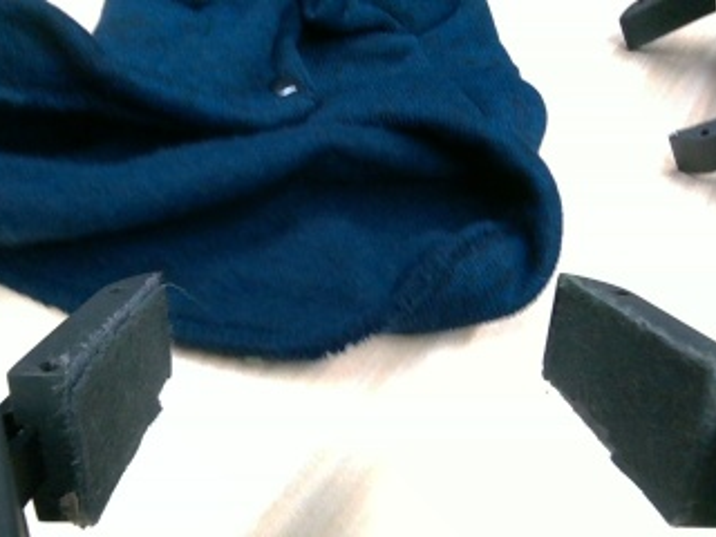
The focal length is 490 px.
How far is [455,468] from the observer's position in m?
0.143

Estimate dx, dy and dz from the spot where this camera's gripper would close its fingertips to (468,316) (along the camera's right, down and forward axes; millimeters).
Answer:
(33, 7, 36)

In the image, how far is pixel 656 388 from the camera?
0.075 m

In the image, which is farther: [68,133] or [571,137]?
[571,137]

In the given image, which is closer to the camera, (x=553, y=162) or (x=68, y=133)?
(x=68, y=133)

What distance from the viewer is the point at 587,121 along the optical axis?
0.242 meters

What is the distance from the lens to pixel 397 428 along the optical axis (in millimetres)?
146

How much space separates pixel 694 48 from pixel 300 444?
0.314m

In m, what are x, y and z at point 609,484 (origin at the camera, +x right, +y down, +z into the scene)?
(0.074, 0.064, 0.149)

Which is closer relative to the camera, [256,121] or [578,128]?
[256,121]

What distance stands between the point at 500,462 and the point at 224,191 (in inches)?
4.53

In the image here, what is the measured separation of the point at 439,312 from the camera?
147mm

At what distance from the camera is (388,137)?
164 millimetres

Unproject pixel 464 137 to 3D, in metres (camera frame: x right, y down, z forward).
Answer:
(0.034, -0.042, 0.159)

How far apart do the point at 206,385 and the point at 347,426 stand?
4.4 cm

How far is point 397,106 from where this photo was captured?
164 mm

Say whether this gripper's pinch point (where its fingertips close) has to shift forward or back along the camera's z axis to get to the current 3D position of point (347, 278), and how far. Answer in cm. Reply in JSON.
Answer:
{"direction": "forward", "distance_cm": 3.5}

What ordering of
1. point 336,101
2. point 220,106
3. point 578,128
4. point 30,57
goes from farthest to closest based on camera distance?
point 578,128, point 336,101, point 220,106, point 30,57

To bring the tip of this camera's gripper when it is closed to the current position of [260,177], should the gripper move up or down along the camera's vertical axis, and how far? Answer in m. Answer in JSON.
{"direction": "up", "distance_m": 0.036}

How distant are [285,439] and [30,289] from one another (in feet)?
0.303

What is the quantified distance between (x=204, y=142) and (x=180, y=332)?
6.0cm

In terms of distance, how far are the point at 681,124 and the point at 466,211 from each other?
0.157 m

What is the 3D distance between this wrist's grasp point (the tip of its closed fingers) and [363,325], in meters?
0.030

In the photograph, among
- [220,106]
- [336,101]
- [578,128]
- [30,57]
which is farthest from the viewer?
[578,128]

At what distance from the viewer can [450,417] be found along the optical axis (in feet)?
0.495

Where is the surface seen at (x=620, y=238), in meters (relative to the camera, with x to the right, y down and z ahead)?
(0.105, -0.012, 0.203)

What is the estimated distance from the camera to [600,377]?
86 millimetres
